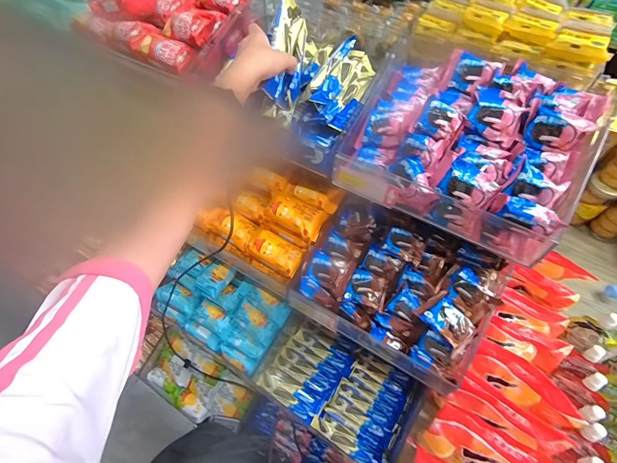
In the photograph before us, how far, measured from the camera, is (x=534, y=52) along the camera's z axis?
506 millimetres

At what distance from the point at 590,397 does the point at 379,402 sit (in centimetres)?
36.4

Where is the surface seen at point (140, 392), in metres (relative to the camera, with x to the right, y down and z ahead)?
(-0.663, 0.634, 1.280)

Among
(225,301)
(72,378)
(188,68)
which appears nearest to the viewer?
(72,378)

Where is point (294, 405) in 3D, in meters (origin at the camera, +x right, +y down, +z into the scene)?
(-0.029, 0.355, 0.662)

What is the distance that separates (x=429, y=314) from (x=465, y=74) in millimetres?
371

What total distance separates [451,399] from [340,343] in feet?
0.870

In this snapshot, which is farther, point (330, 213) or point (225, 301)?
point (225, 301)

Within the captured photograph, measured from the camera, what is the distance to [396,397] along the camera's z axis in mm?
697

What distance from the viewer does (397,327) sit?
51.4cm

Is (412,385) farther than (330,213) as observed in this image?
Yes

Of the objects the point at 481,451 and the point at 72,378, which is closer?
the point at 72,378

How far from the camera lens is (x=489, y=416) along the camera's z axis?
1.633 feet

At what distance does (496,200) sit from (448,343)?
217 mm

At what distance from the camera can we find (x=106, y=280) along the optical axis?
0.852 ft

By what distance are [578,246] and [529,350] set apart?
20.34 inches

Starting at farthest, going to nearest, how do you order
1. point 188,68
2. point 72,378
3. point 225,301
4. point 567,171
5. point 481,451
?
point 225,301
point 188,68
point 481,451
point 567,171
point 72,378

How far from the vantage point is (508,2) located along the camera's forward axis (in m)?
0.542

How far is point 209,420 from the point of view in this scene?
0.515 m

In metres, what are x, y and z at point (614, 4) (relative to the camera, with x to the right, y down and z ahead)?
(1.465, -1.088, 1.551)

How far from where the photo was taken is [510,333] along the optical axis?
564mm

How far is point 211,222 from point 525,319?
0.620 m

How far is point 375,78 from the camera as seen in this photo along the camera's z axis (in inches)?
19.65
